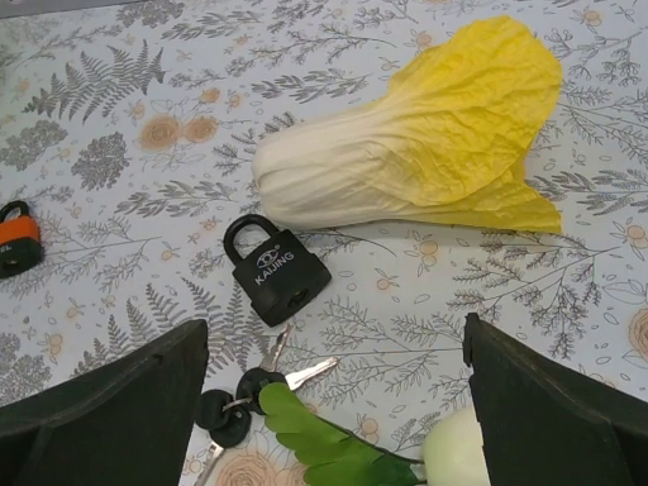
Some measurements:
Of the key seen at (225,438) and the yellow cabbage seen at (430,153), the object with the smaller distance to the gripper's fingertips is the yellow cabbage.
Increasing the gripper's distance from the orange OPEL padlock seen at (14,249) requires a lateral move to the right.
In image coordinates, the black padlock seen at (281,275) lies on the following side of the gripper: left.
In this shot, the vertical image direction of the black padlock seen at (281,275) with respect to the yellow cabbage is down.
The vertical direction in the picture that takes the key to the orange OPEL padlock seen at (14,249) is up.
